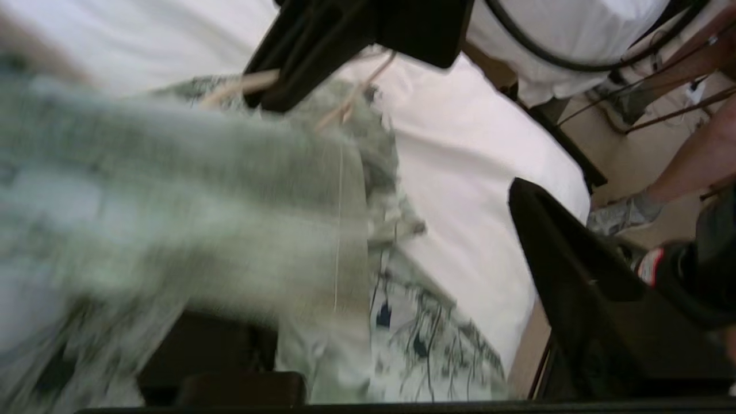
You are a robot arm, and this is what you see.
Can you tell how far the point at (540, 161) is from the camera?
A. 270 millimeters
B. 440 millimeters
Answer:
B. 440 millimeters
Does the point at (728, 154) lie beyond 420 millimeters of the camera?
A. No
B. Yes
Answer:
B. Yes
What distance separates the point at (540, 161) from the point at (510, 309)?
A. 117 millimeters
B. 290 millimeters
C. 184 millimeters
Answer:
C. 184 millimeters
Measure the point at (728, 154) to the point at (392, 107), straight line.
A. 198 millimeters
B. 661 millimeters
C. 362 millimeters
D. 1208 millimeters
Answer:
D. 1208 millimeters
